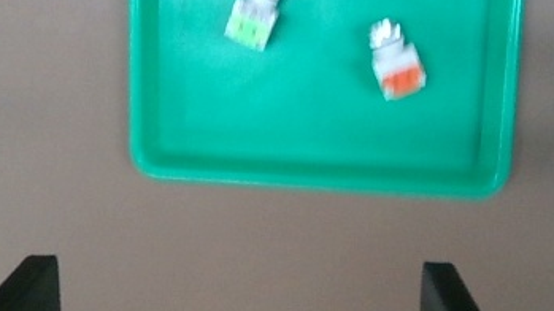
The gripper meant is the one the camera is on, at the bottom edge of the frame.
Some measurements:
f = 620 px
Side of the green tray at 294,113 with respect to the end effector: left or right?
right
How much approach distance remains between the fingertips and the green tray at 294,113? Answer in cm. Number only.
40.3
